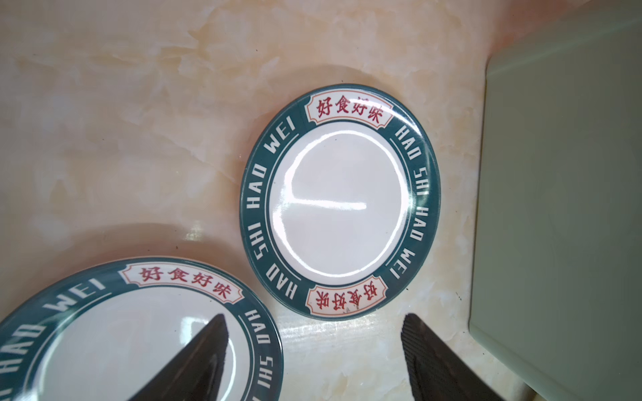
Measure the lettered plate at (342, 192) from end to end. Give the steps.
Actual span ≈ 18.0 cm
Endpoints: (340, 85), (340, 319)
Apparent span = 319 - 85 = 234 px
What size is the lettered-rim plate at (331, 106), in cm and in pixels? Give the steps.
Actual span ≈ 18.0 cm
Endpoints: (340, 84), (340, 319)
Apparent span = 319 - 84 = 235 px
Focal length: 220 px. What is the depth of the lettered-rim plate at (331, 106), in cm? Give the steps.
Depth = focal length * actual span / apparent span = 220 * 18.0 / 235 = 16.9 cm
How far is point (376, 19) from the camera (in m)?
0.19
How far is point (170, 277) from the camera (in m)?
0.15
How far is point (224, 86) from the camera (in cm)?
16.2
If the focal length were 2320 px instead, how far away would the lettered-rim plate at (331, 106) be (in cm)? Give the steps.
Depth = focal length * actual span / apparent span = 2320 * 18.0 / 235 = 177.7 cm
